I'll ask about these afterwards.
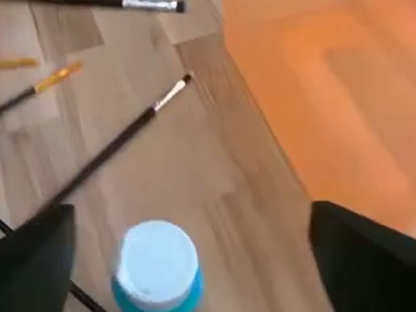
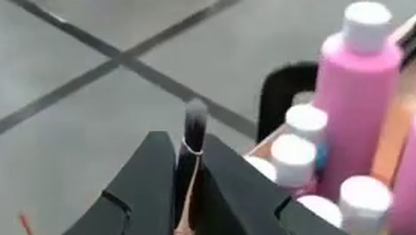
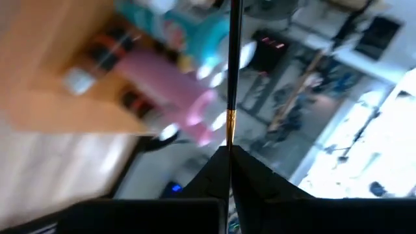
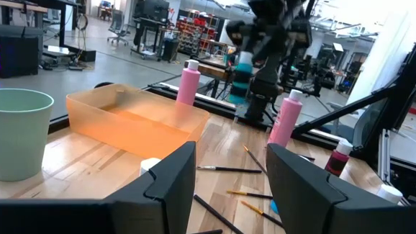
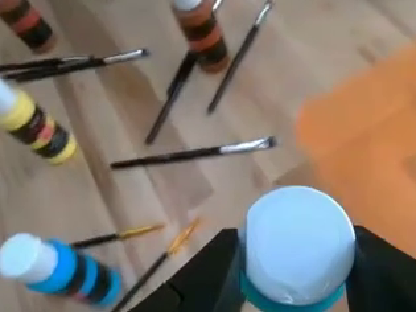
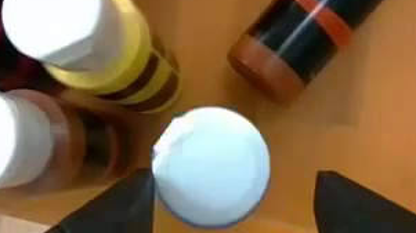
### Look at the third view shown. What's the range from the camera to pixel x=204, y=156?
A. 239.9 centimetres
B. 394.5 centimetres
B

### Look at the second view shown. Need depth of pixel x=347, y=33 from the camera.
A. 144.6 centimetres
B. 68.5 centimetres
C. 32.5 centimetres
C

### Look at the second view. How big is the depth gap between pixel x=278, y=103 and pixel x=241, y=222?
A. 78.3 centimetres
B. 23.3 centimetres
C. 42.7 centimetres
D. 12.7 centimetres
C

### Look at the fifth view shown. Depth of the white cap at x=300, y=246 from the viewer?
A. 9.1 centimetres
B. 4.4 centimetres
A

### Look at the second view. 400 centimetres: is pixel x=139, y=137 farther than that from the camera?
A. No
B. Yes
A

